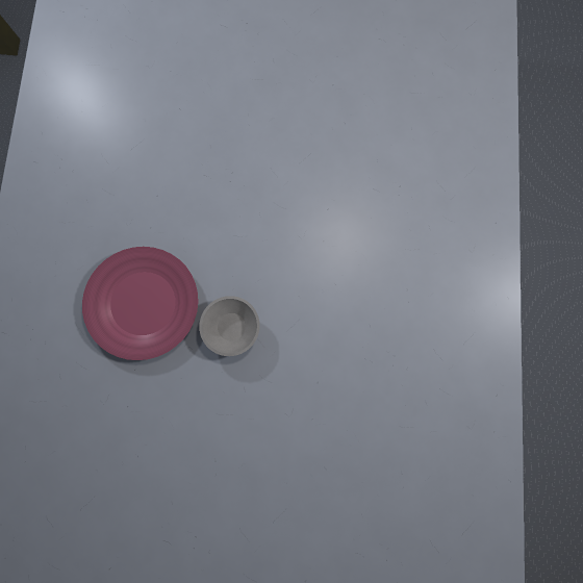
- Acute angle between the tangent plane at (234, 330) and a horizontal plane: 0°
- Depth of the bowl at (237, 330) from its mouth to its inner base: 2.6 centimeters
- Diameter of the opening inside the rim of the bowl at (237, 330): 9.0 centimeters
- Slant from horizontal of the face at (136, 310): 0°
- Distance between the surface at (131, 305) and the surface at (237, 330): 18.6 centimeters
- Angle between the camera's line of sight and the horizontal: 81°
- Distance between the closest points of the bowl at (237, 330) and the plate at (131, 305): 1.6 centimeters
